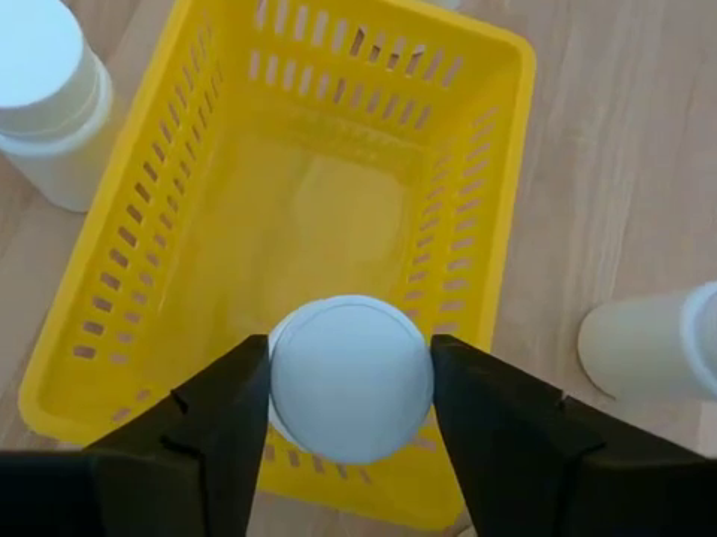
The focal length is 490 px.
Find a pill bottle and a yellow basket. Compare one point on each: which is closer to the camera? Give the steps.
Pill bottle: pixel (350, 376), depth ≈ 10.4 cm
Yellow basket: pixel (165, 254), depth ≈ 17.4 cm
Compare the depths: 10.4 < 17.4
Answer: pill bottle
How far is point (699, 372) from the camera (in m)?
0.15
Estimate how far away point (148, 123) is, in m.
0.14
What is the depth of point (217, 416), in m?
0.07
